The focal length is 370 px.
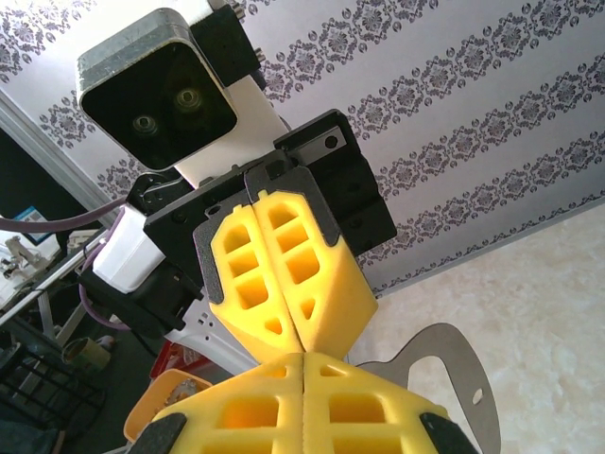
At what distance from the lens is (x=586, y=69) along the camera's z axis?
616 mm

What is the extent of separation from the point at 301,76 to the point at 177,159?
52.3 cm

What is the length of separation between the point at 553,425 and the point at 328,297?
20.58 inches

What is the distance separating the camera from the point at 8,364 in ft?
8.454

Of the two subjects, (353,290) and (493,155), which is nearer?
(353,290)

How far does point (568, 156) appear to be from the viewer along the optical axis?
70.0 centimetres

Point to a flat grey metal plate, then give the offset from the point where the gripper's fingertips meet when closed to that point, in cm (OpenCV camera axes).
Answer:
(444,374), offset (22.8, 19.5, 50.1)

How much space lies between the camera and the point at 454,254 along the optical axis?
823mm

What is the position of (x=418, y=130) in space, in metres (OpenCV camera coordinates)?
(0.210, -0.182, 0.673)

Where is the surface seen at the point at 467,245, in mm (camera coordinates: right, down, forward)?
(360, 32, 810)

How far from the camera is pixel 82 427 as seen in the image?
2.585 meters

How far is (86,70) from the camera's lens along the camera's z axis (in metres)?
0.125

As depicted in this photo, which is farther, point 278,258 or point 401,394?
point 278,258

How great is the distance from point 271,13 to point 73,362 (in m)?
3.284

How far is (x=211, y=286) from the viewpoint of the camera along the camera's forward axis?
0.429ft

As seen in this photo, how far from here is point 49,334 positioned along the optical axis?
9.445 ft

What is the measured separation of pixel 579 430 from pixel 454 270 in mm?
338

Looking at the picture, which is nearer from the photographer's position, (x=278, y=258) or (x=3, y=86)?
(x=278, y=258)
